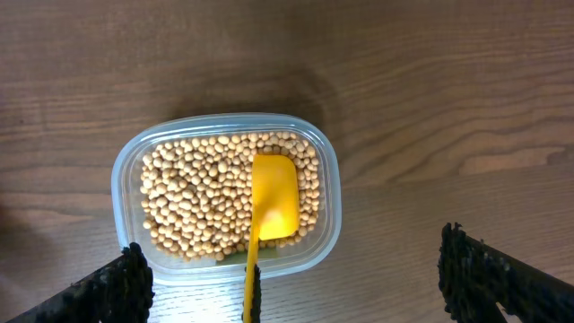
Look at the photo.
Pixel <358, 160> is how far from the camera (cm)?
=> approximately 29.5 cm
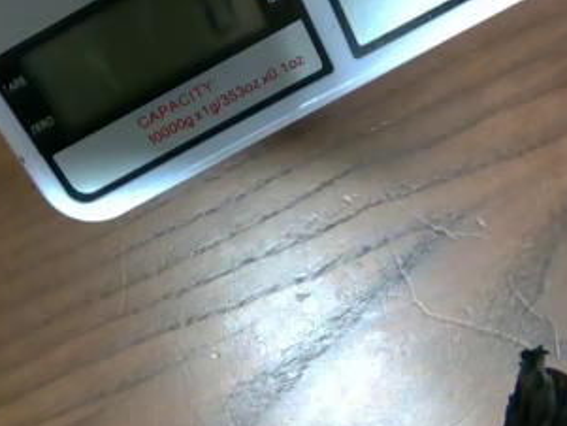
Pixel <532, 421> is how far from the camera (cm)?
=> approximately 9.9 cm
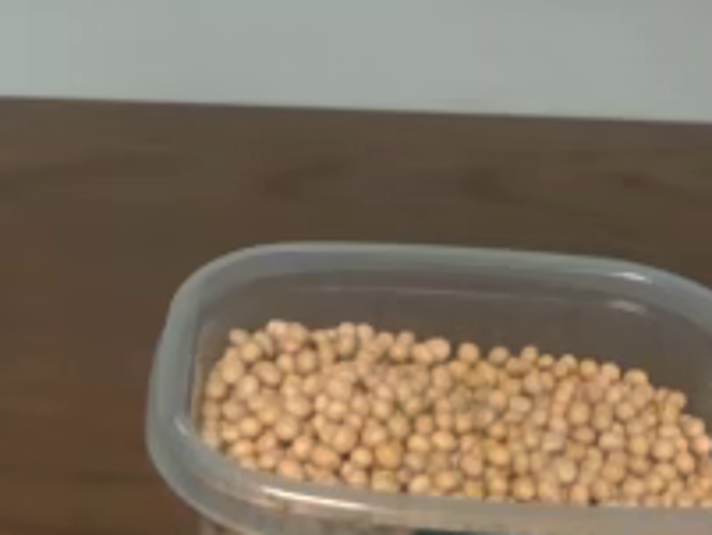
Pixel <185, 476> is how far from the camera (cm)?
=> approximately 26.6 cm
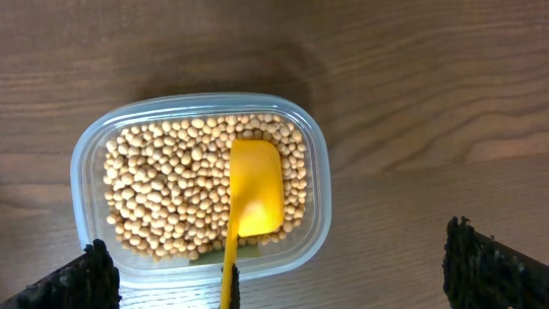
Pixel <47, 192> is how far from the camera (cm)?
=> approximately 26.7 cm
